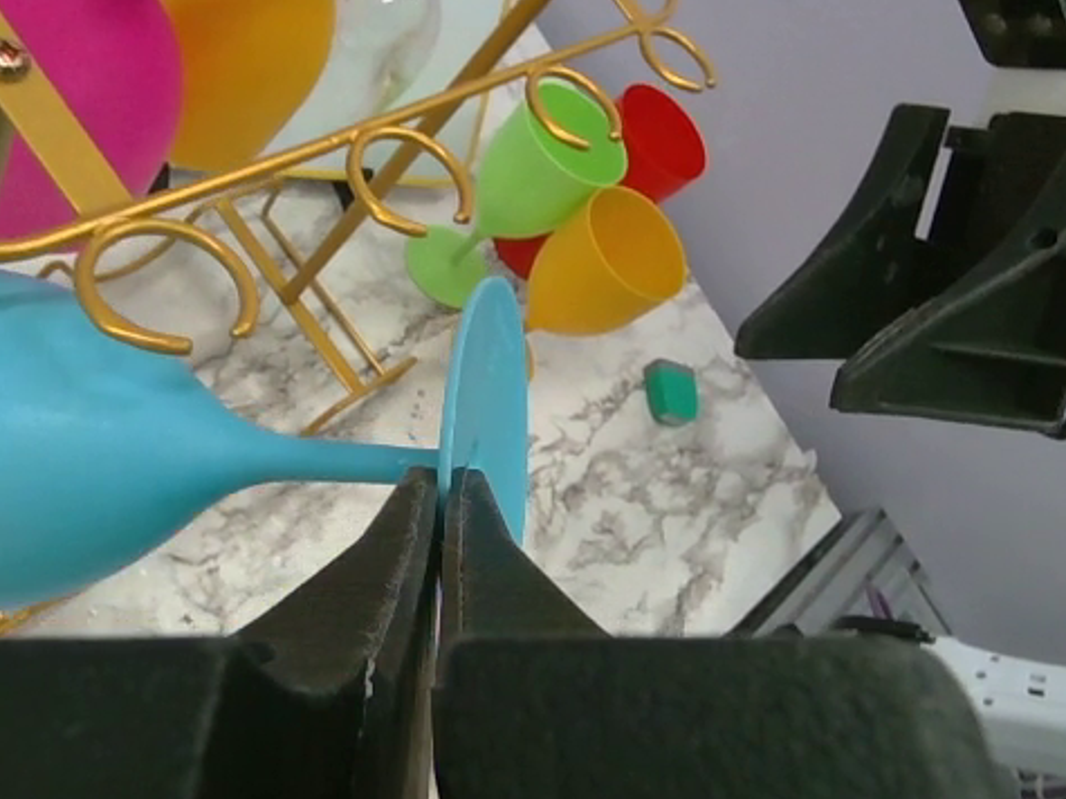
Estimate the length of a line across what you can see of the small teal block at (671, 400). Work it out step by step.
Physical size ≈ 5.5 cm
Opposite edges: (671, 362), (671, 425)
Size in the image = 425 − 362 = 63 px
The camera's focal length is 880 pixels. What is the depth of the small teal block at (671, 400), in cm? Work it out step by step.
Distance = focal length × physical size / size in the image = 880 × 5.5 / 63 = 76.8 cm
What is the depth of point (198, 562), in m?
0.490
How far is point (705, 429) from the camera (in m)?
0.786
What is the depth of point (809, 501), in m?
0.828
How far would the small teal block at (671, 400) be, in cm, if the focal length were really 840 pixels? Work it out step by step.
Distance = focal length × physical size / size in the image = 840 × 5.5 / 63 = 73.3 cm
